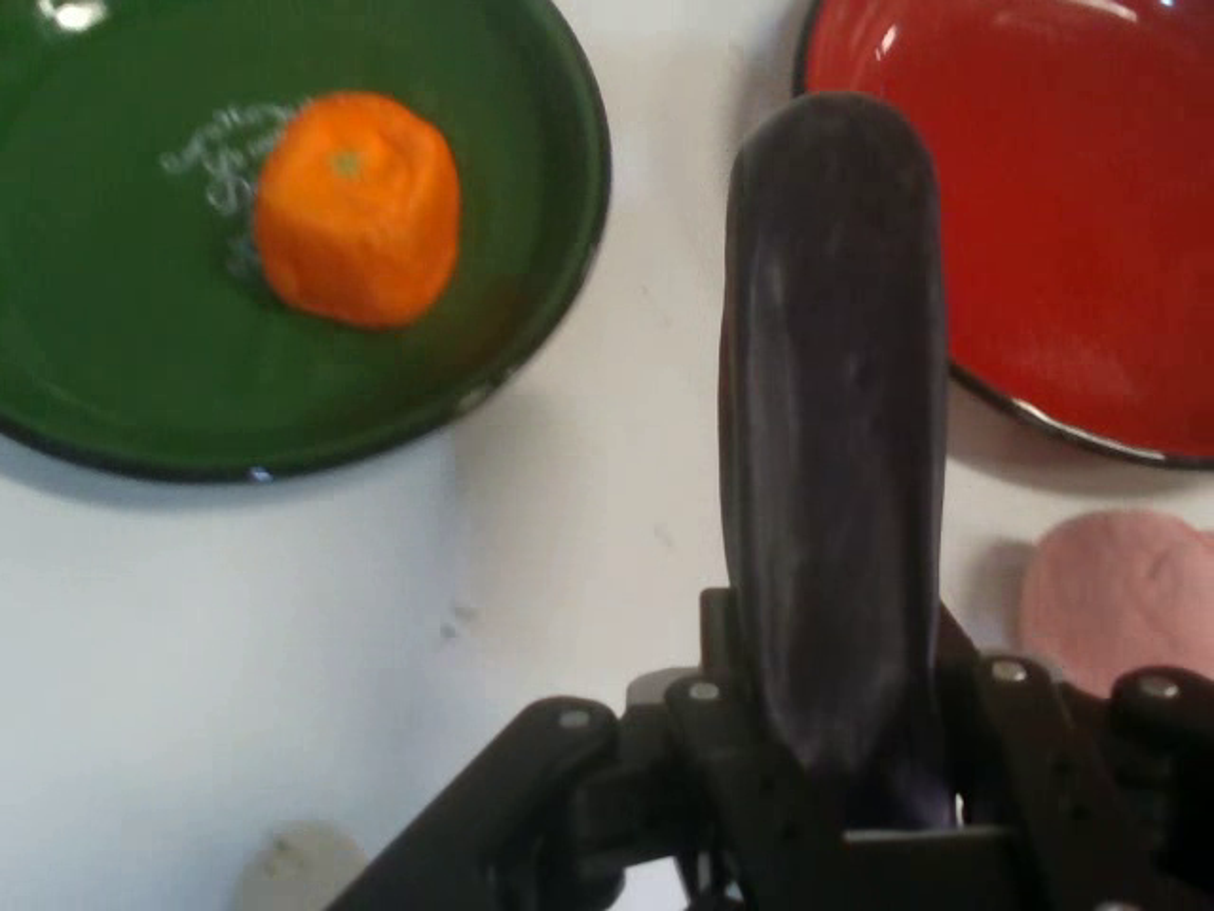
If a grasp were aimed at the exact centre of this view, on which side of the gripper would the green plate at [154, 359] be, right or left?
left
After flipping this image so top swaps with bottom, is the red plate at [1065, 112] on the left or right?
right
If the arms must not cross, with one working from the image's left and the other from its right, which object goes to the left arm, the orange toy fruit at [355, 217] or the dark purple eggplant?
the orange toy fruit
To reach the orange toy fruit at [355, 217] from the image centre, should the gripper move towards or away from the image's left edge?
towards
